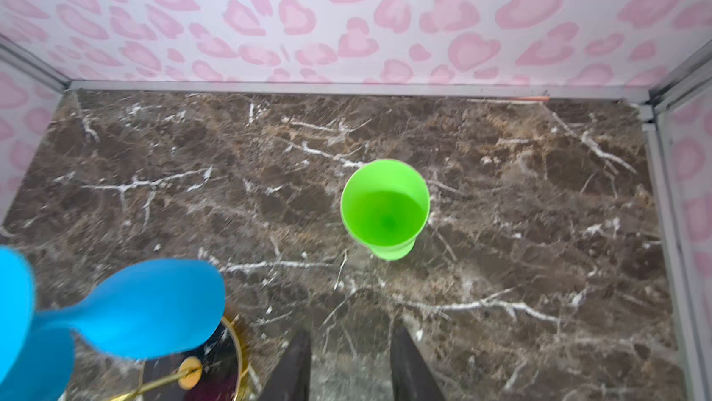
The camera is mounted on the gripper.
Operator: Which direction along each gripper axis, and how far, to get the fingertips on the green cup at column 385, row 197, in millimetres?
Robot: It's 44 mm to the right, 78 mm down and 228 mm forward.
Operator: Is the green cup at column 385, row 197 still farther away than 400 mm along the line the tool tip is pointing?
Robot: no
